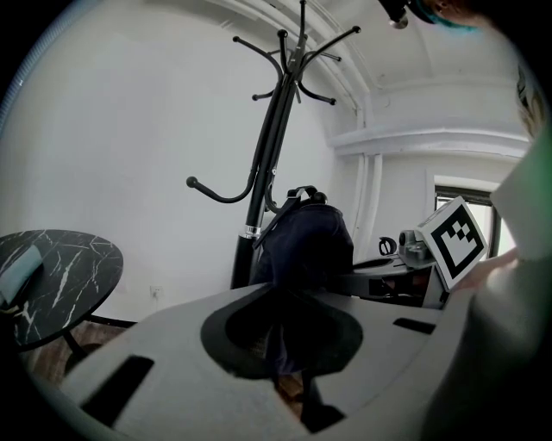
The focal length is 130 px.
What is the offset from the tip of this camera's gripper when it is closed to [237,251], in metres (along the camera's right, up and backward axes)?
(-0.085, -0.011, -0.137)

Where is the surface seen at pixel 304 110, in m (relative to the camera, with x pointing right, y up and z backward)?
(0.288, 1.111, -1.080)

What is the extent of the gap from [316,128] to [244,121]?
839 millimetres

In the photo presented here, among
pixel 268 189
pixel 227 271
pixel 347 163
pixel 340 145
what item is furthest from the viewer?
pixel 347 163

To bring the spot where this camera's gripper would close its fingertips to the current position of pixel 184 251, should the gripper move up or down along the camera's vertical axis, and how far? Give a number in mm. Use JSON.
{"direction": "down", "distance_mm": 143}

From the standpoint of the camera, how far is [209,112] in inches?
25.04

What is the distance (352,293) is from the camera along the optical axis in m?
0.130

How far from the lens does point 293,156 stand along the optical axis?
3.580 feet

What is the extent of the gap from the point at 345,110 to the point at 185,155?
2.175m

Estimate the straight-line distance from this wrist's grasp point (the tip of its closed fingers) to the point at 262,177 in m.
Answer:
0.185

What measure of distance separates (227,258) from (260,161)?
817 millimetres

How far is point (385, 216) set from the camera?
3.788ft

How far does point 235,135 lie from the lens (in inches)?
30.27

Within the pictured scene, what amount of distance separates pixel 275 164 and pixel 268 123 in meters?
0.096

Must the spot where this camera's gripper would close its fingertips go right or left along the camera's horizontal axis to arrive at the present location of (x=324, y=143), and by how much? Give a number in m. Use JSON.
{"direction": "right", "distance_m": 0.550}

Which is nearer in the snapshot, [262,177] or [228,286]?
[262,177]

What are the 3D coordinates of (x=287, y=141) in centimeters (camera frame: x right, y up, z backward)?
(9.6, 67.7, -102.6)

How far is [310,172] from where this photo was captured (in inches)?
49.61

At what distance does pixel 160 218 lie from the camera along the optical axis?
0.598m

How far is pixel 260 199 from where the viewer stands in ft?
0.798

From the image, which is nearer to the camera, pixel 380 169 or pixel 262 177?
pixel 262 177

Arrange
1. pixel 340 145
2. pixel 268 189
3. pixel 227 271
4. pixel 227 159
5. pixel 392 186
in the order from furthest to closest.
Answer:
pixel 340 145
pixel 392 186
pixel 227 271
pixel 227 159
pixel 268 189

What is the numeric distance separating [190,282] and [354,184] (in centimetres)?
189.7

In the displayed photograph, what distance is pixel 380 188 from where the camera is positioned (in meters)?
1.213

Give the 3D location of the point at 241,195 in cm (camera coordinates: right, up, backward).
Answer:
(-6.6, 4.5, -24.1)

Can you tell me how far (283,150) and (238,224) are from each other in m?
0.710

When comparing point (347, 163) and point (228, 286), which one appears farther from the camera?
point (347, 163)
